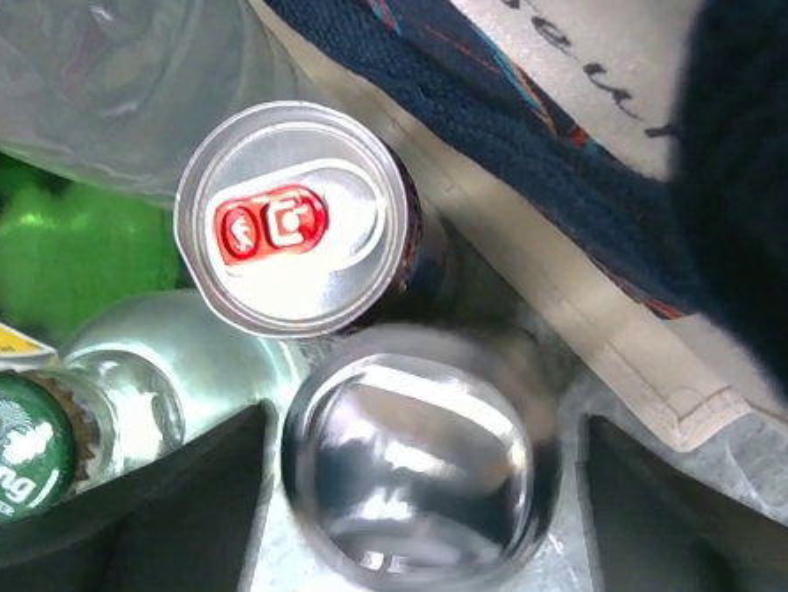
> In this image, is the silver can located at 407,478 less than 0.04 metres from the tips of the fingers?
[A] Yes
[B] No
[A]
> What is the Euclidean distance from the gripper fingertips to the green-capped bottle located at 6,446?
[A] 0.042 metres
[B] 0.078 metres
[B]
